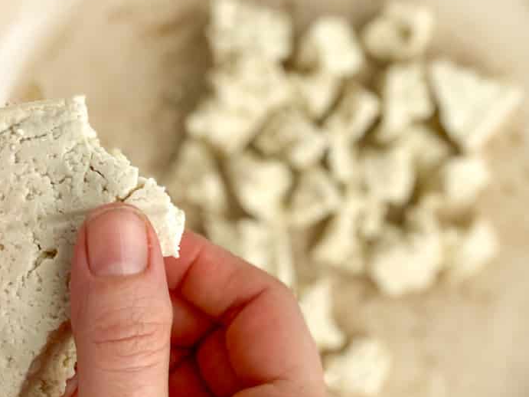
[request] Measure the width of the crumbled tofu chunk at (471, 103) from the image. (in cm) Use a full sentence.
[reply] To fit around the crumbled tofu chunk at (471, 103), the fingers should spread 2 cm.
